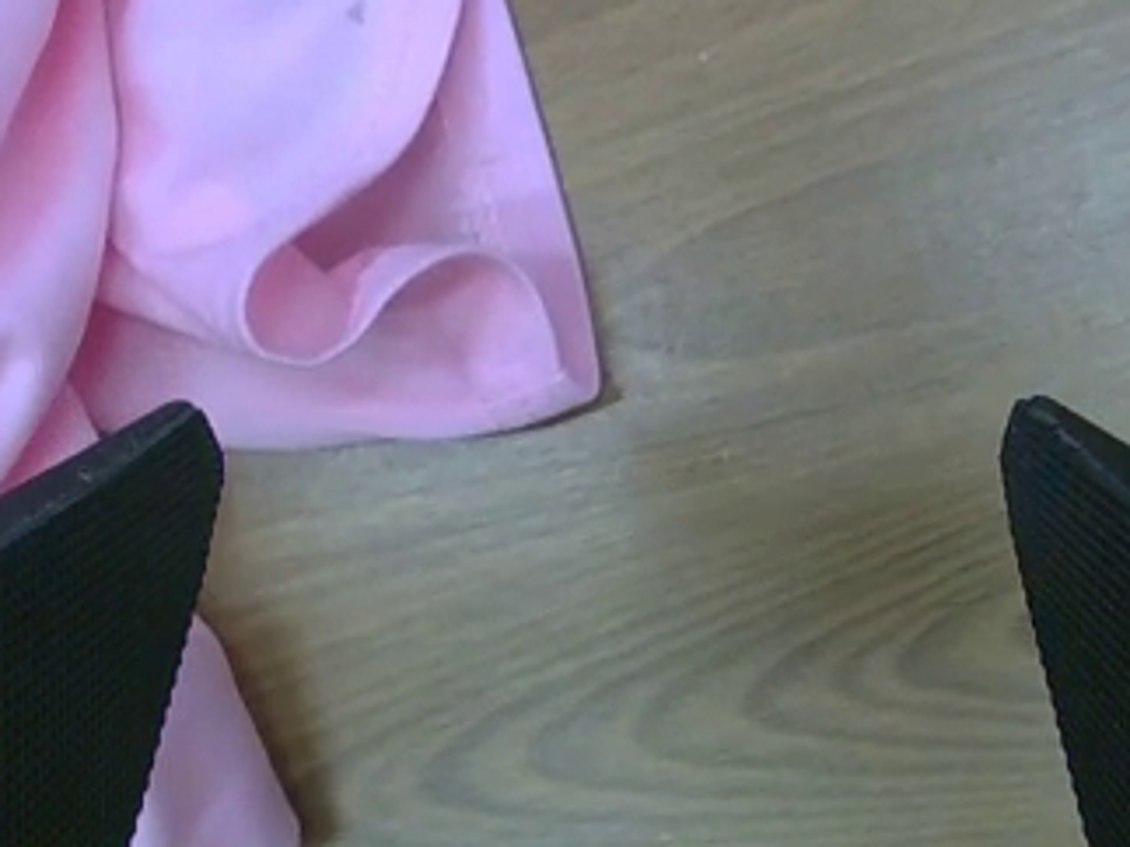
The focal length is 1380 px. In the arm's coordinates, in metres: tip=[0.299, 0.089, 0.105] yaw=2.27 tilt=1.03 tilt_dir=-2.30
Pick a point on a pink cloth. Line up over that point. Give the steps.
Pink cloth: at (29, 68)
Spot straight below the gripper: (746, 436)
Gap right in the picture ≈ -0.113 m
Gap up in the picture ≈ 0.064 m
Picture right, in the arm's axes = (cos(yaw), sin(yaw)) = (cos(2.27), sin(2.27)) = (-0.644, 0.765)
Picture up, in the arm's axes = (-sin(yaw), cos(yaw)) = (-0.765, -0.644)
Move = gap right × picture right + gap up × picture up = -0.113 × (-0.644, 0.765) + 0.064 × (-0.765, -0.644) = (0.024, -0.128) m
New position = tip + move = (0.299, 0.089) + (0.024, -0.128) = (0.323, -0.039) m
Length of the move = √(0.024² + (-0.128)²) = 0.130 m
Lined up already (within 0.02 m)? 0.130 ≥ 0.02, so no
